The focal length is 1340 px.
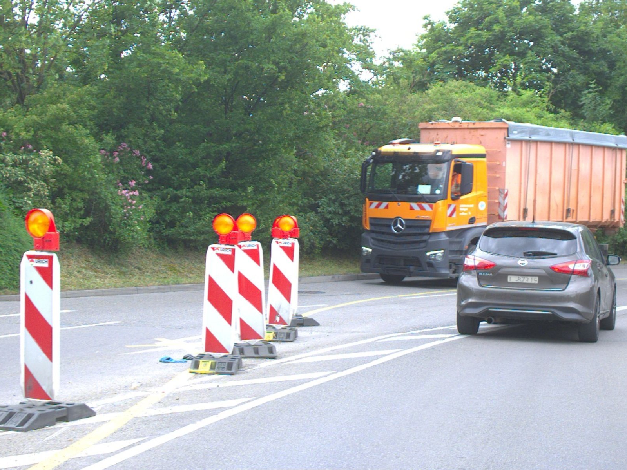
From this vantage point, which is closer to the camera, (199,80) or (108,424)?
(108,424)

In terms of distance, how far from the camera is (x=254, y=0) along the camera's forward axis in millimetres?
31072

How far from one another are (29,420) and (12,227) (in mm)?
13996

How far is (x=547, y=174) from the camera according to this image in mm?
32350

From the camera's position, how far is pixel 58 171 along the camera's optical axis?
983 inches

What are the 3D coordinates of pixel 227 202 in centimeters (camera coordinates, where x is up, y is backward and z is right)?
(77, -3173, -203)

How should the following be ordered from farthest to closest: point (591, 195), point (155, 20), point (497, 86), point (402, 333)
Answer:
point (497, 86) → point (591, 195) → point (155, 20) → point (402, 333)

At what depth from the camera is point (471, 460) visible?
8.21m

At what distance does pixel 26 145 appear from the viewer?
2511 centimetres

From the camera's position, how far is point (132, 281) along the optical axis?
24.9 metres

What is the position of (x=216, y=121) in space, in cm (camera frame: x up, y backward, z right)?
(262, -3127, -226)

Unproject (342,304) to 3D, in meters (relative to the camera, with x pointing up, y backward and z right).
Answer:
(-1.17, -22.83, 0.50)

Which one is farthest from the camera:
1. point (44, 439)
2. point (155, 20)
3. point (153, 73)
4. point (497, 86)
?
point (497, 86)

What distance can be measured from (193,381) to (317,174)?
2489 centimetres

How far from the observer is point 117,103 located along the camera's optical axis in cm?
2719

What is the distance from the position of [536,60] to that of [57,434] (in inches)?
1663

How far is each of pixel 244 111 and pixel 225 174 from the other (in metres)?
1.50

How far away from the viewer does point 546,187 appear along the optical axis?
3235 cm

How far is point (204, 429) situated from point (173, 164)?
21768 millimetres

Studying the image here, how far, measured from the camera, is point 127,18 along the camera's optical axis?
3269 centimetres

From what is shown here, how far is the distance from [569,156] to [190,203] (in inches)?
383

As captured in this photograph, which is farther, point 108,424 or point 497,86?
point 497,86

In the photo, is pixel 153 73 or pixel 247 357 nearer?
pixel 247 357
